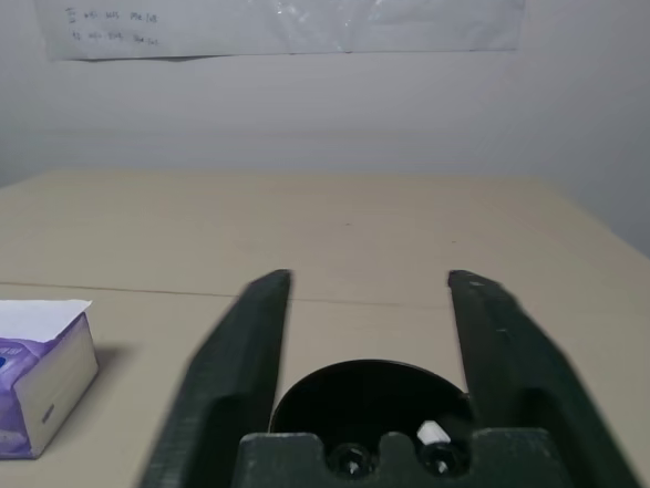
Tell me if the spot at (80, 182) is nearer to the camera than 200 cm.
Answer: Yes
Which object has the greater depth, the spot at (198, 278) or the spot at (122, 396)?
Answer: The spot at (198, 278)
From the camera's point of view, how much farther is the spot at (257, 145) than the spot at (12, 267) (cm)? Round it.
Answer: 86 cm
